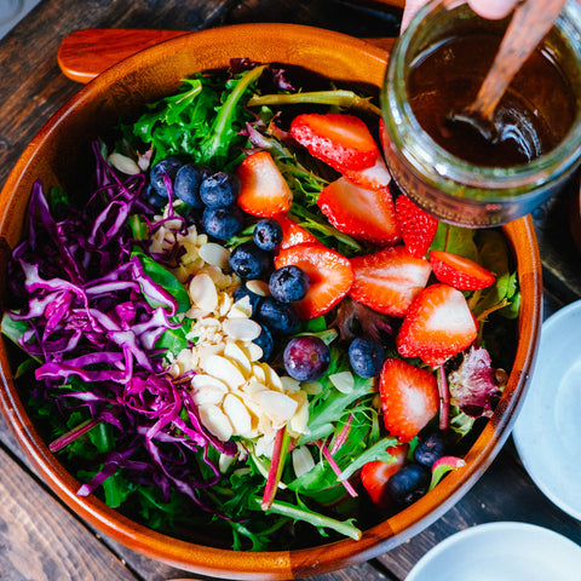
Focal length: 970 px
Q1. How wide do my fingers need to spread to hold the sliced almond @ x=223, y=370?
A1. approximately 9mm

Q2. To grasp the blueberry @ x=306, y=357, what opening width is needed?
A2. approximately 19mm

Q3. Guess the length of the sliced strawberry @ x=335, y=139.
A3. approximately 41mm

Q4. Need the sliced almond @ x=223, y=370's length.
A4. approximately 19mm

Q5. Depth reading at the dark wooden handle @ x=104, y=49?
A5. approximately 455mm

